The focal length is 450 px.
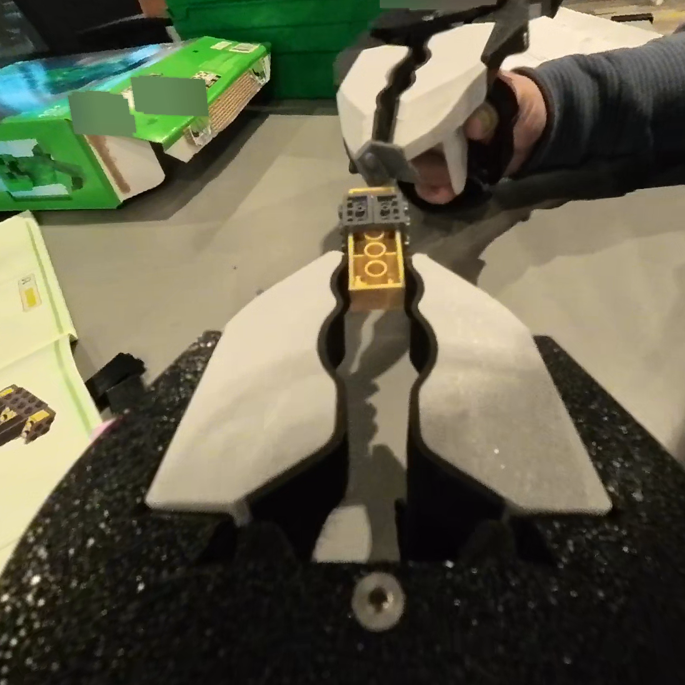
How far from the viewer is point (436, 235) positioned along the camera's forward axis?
0.902 feet

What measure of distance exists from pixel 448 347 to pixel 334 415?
2.8cm

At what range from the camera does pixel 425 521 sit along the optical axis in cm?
16.6

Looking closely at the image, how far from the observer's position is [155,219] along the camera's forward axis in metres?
0.356

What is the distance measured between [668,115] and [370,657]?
1.057 ft

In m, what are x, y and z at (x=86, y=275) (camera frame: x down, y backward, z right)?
(-0.049, -0.317, -0.174)

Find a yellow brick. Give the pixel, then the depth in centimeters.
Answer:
(375,264), 12.8 centimeters

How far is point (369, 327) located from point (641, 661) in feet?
0.629

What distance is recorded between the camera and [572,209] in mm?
267

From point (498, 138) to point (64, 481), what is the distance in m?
0.205

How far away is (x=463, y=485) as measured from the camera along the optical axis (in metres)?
0.069

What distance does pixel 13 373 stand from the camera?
0.773 ft

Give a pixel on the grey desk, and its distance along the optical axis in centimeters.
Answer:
[186,264], 30.5 centimeters

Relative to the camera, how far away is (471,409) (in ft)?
0.258

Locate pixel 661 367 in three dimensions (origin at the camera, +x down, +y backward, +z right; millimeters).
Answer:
(10, -185, 138)

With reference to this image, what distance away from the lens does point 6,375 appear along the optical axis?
9.32 inches
